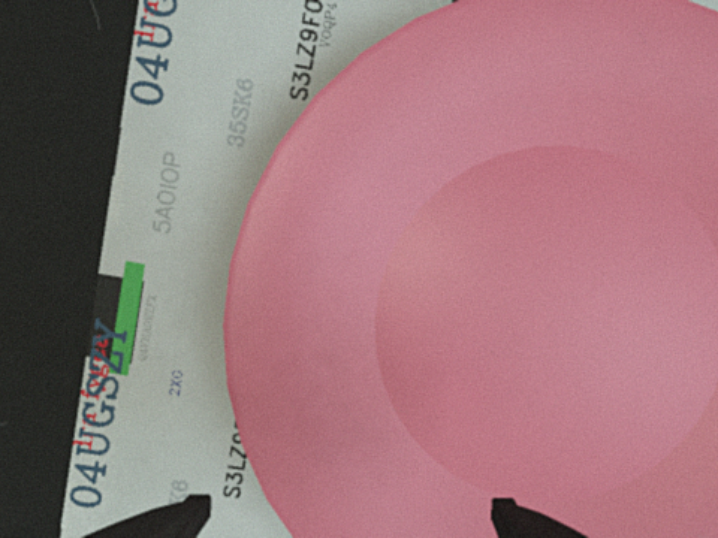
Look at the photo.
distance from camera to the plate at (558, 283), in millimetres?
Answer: 191 millimetres
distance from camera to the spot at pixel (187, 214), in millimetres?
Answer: 197 millimetres
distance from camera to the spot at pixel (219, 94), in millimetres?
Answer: 194 millimetres
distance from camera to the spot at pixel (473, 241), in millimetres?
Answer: 191 millimetres
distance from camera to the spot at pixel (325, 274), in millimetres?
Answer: 186 millimetres
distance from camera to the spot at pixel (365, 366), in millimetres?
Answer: 193 millimetres
